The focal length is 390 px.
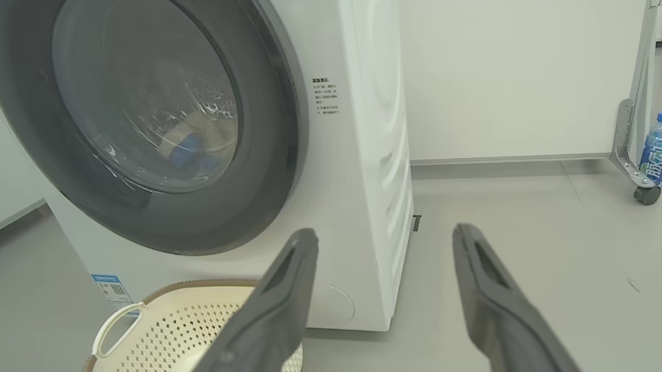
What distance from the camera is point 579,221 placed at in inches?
37.60

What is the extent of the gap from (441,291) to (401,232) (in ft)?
0.514

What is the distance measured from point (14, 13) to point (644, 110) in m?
1.380

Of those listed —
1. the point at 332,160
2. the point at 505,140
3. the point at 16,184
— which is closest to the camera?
the point at 332,160

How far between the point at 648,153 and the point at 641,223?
0.821 ft

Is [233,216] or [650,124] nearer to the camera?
[233,216]

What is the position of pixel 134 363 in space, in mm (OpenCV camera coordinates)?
(-329, 300, 680)

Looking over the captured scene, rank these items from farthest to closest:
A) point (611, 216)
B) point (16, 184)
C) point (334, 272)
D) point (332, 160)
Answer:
point (16, 184), point (611, 216), point (334, 272), point (332, 160)

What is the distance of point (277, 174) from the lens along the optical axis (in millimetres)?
551

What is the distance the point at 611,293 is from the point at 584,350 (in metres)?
0.180

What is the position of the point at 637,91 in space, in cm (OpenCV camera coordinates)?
(86.6, -27.5, 101.0)

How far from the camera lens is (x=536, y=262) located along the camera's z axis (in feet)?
2.757

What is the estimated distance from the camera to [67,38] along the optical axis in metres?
0.634

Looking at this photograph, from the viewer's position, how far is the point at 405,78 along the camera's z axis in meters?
1.169

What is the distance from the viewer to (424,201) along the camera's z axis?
1.194 metres

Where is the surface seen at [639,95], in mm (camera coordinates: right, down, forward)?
(875, -263, 1014)

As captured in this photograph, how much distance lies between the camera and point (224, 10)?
0.489 meters

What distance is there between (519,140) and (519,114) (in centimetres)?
8.2

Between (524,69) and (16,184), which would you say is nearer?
(524,69)

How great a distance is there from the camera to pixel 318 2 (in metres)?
0.474

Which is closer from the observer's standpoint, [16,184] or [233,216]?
[233,216]

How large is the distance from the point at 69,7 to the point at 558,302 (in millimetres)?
950

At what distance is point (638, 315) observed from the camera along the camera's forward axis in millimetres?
644
